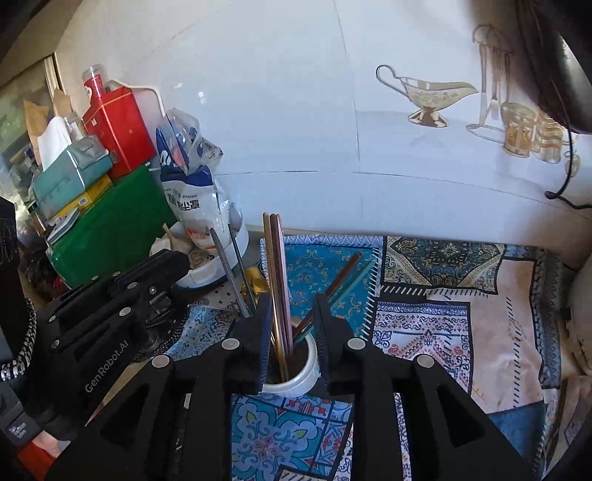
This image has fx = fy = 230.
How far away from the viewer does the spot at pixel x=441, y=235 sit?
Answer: 32.6 cm
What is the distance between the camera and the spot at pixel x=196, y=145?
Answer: 27.5 cm
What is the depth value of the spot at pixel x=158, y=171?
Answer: 43.1 cm
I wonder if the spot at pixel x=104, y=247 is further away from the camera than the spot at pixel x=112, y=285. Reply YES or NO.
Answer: YES
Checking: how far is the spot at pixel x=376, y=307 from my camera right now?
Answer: 34.0 cm
